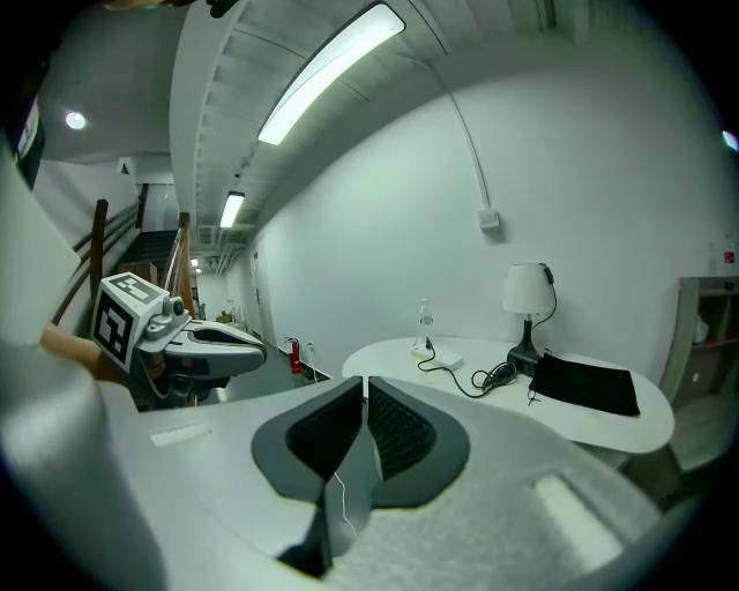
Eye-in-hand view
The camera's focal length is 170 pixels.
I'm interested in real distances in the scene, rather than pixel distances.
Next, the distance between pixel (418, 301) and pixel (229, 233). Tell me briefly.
That's roughly 4.02 metres.

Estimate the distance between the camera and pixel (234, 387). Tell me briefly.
Looks like 1.75 metres.

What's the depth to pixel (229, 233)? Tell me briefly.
Roughly 2.99 metres.

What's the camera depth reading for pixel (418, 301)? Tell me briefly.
The depth is 1.00 metres.

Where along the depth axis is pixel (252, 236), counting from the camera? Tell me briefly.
3.16 metres or so.

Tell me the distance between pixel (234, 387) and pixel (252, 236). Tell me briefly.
My estimate is 2.89 metres.

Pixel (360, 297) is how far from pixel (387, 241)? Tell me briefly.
The distance is about 0.46 metres.

